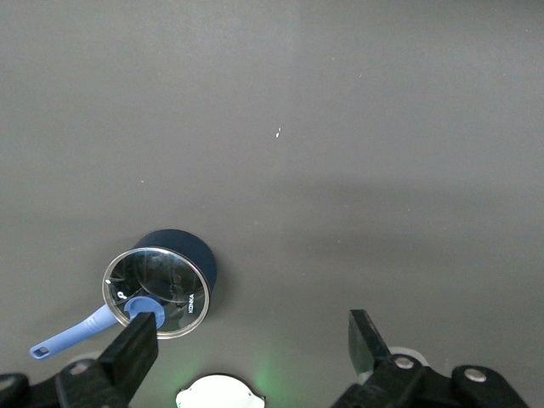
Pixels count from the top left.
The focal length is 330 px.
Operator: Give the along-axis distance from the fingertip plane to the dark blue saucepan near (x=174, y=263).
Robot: About 13.2 in
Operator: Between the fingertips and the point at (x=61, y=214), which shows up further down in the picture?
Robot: The fingertips
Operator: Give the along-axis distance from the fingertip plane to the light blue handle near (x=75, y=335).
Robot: About 11.9 in
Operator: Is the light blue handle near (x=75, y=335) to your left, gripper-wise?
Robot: Yep
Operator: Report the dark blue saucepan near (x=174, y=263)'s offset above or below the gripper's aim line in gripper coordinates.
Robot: 2.1 in down
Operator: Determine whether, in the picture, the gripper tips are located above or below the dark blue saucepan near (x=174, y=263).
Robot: Below
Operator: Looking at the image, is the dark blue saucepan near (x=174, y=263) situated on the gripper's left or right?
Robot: Left
